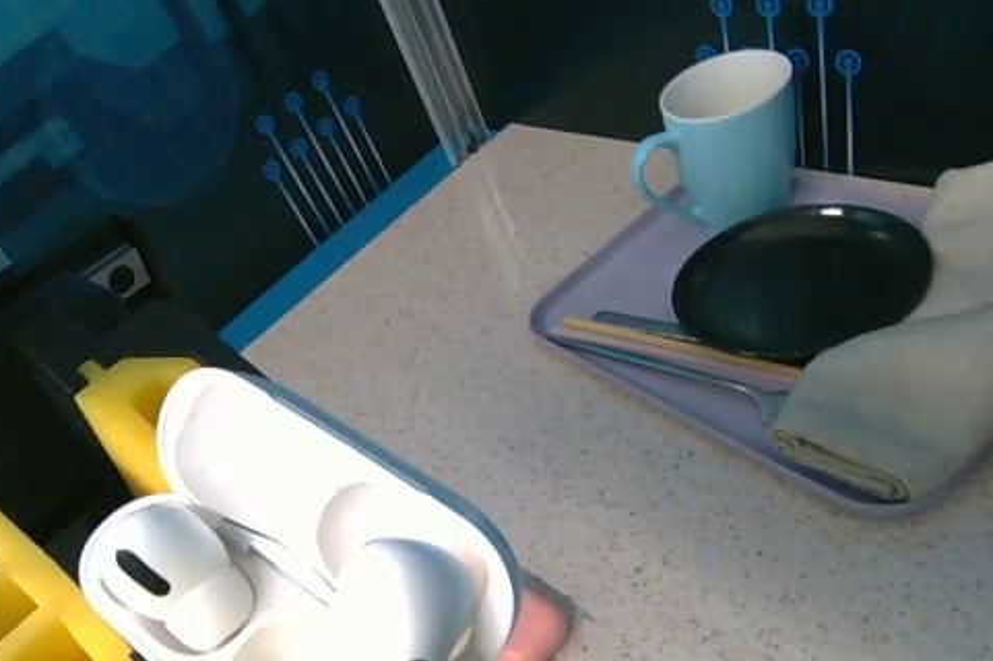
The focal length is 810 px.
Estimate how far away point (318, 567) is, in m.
0.105
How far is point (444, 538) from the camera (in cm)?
9.7
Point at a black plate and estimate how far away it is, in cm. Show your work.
Position in the image: (799, 279)
Endpoints: (687, 331), (916, 229)
Size in pixels = √((916 − 687)² + (331 − 229)²) = 251 px
Actual size ≈ 14.9 cm
Distance from the camera = focal length × actual size ÷ size in pixels = 810 × 14.9 ÷ 251 = 48.1 cm
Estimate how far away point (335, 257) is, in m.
0.840
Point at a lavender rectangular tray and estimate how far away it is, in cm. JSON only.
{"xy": [630, 273], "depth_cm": 60.5}
